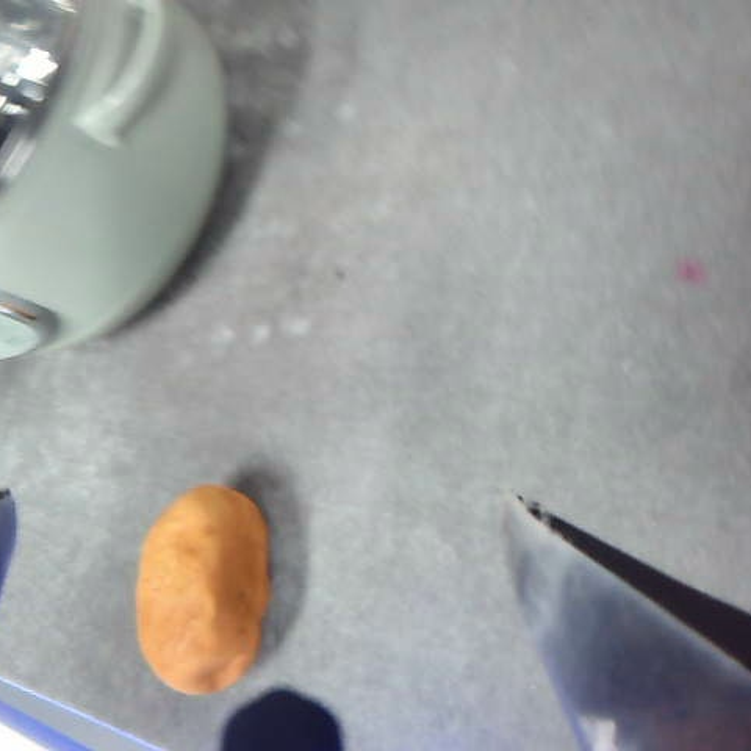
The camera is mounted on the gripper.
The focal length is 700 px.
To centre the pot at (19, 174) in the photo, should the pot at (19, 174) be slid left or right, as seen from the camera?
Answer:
right
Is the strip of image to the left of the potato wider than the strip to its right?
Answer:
no
